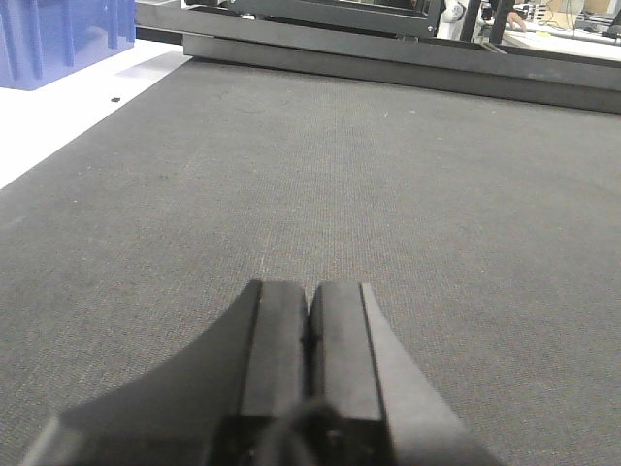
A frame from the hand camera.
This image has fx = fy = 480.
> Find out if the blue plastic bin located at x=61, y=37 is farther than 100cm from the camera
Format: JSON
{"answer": false}
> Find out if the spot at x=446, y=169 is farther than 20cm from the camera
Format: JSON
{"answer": true}
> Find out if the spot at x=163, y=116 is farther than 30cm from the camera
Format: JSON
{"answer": true}
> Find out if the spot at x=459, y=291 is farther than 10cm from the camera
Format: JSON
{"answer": true}
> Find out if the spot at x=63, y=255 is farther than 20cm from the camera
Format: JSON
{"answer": true}
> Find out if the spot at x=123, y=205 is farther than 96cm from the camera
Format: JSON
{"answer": false}
